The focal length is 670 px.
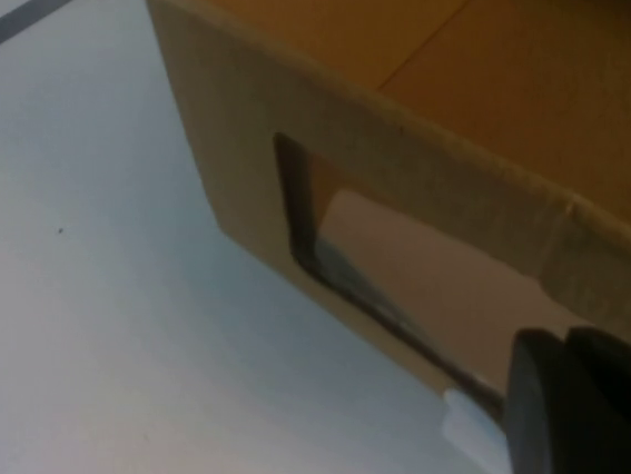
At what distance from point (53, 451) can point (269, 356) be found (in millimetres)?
126

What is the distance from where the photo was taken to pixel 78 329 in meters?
0.401

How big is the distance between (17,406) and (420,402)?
0.729 ft

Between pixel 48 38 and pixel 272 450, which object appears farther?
pixel 48 38

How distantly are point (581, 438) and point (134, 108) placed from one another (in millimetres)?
524

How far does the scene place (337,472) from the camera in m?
0.349

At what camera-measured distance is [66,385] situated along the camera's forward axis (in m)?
0.376

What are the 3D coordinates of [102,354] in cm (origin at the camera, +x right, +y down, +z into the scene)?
(-12.4, 6.9, 39.1)

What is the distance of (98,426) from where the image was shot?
36.0 centimetres

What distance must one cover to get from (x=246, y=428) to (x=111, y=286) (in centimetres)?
13.1

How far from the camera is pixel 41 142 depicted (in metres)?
0.508

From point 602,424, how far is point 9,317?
1.307 ft

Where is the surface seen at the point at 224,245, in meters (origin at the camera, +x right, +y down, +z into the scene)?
(-0.062, 0.006, 0.451)

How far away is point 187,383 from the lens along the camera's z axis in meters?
0.382

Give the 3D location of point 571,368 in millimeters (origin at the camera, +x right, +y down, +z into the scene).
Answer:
(34, 18, 90)

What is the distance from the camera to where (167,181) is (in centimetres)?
48.9

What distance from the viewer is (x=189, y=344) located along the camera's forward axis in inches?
15.71

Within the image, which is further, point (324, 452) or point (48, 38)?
point (48, 38)

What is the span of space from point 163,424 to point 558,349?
30.2 cm

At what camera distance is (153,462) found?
34.9cm

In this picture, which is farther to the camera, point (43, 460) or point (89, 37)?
point (89, 37)
